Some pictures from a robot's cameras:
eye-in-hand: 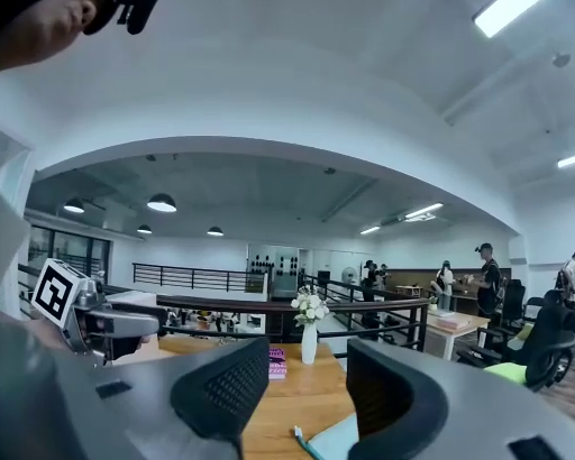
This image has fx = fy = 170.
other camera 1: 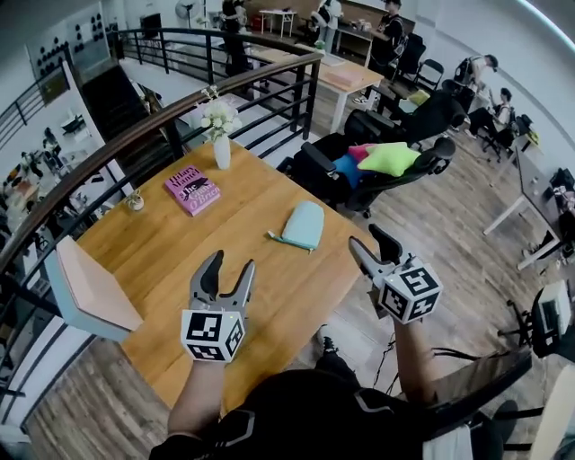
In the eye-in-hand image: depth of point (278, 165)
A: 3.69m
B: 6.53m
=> A: 3.69m
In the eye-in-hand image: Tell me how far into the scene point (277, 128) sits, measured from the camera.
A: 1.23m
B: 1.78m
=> A: 1.23m
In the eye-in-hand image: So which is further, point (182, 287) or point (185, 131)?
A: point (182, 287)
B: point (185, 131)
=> A: point (182, 287)
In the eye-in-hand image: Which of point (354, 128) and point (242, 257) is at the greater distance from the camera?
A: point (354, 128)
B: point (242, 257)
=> B: point (242, 257)
